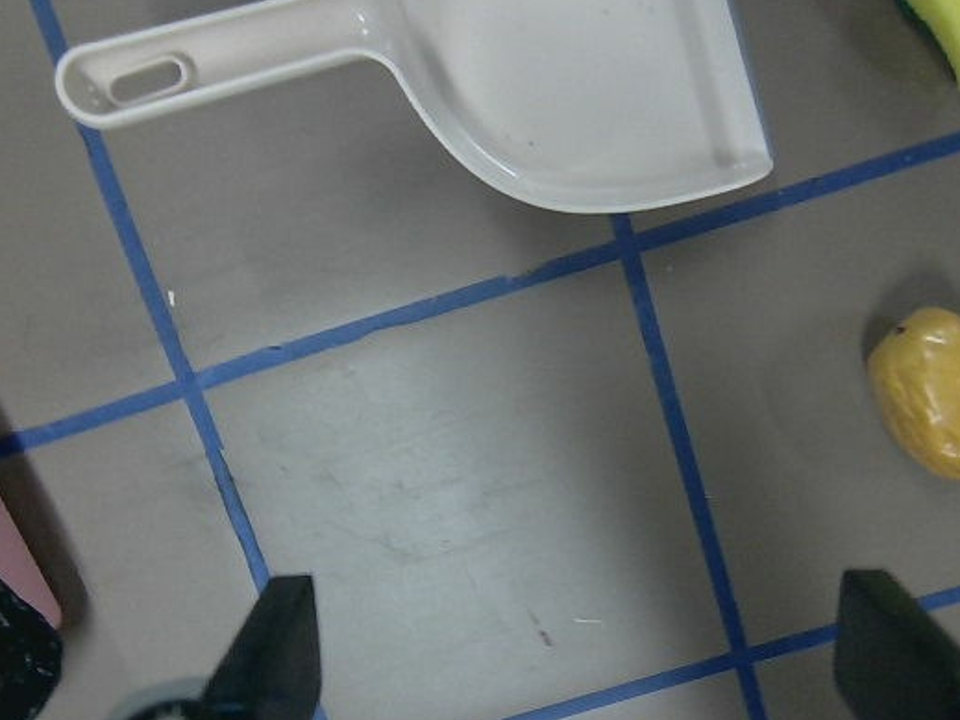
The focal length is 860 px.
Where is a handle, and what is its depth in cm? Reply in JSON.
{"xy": [158, 71], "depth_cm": 37.7}
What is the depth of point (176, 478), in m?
0.456
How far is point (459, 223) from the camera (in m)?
0.447
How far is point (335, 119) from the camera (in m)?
0.443
